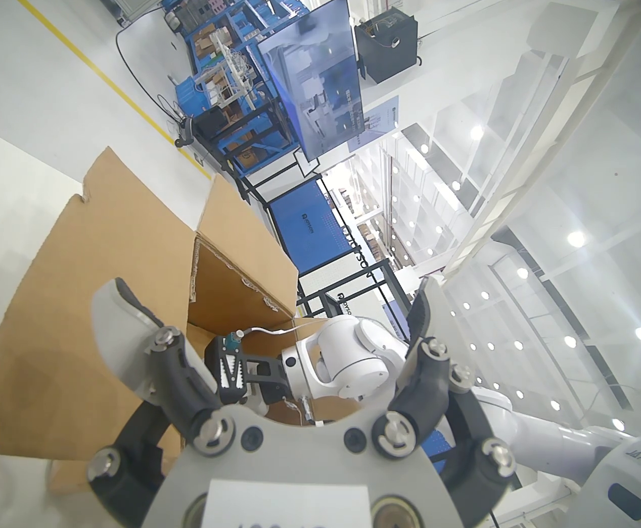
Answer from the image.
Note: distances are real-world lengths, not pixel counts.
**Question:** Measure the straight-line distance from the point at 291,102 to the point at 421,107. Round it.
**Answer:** Taking depth into account, the point at 291,102 and the point at 421,107 are 2.3 metres apart.

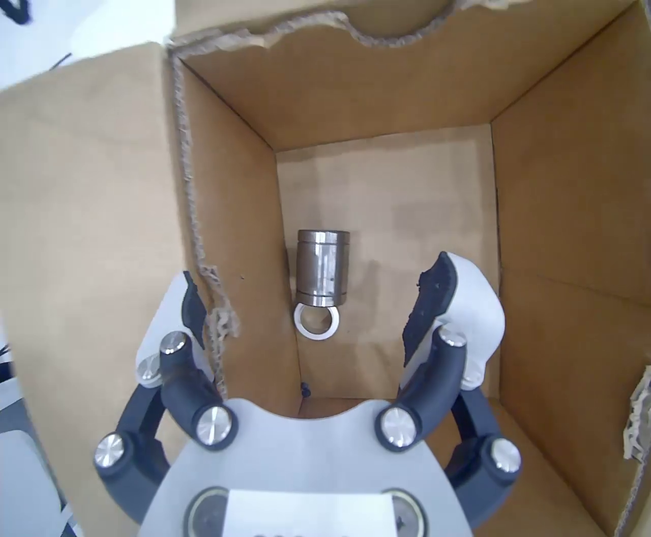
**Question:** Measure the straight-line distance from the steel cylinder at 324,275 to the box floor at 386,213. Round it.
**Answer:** Taking depth into account, the steel cylinder at 324,275 and the box floor at 386,213 are 0.1 metres apart.

